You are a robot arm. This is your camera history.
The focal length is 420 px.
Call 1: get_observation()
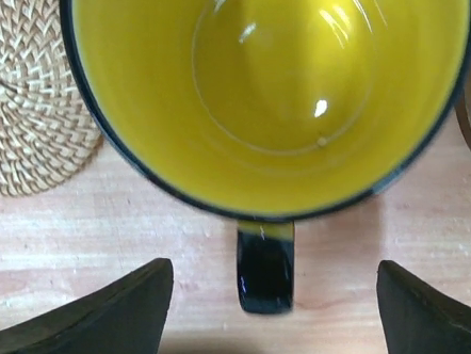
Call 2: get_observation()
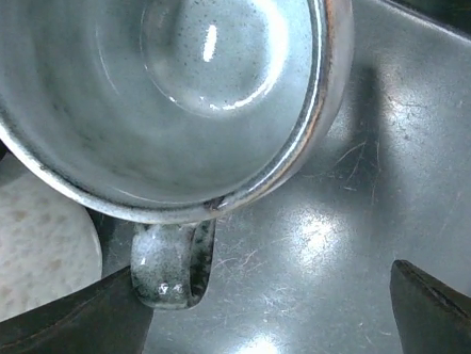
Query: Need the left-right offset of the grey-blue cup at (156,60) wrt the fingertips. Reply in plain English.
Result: 4.7 centimeters left to line up with the grey-blue cup at (156,60).
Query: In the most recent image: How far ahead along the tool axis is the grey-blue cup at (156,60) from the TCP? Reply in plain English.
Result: About 7.1 centimeters along the axis.
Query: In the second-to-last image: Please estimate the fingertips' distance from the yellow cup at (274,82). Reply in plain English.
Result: That's about 7.8 centimeters.
